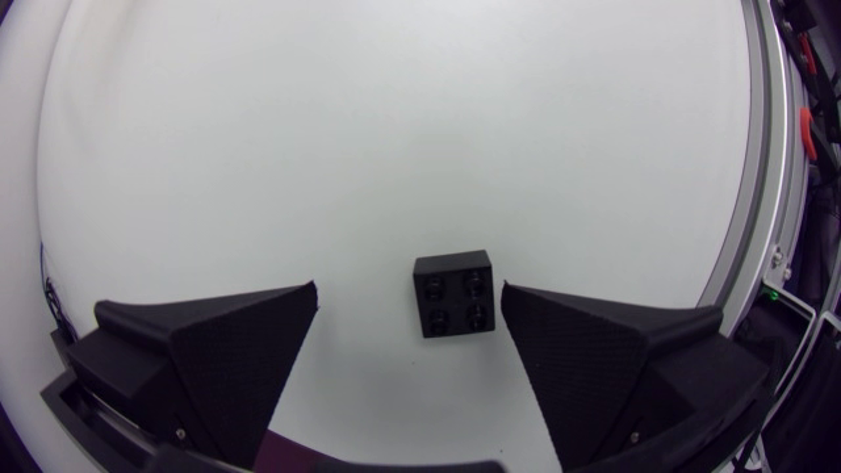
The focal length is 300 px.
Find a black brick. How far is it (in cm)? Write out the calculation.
Pixel: (452, 294)
Edges: (417, 299), (492, 290)
Apparent size = sqrt((492 - 417)**2 + (299 - 290)**2) = 76 px
True size ~ 3.1 cm
Distance from the camera = focal length * true size / apparent size = 300 * 3.1 / 76 = 12.2 cm
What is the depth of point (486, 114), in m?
0.118
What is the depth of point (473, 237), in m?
0.129
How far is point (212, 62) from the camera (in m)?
0.125
